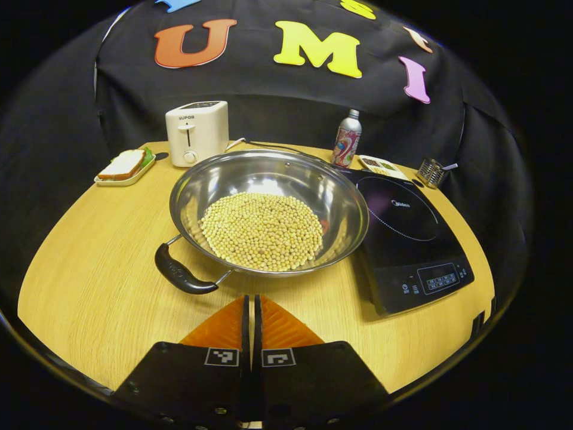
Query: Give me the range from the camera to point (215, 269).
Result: 20.6 cm.
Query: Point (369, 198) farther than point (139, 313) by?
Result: The gap is 16.2 cm.
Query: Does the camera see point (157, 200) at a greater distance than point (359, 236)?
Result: Yes.
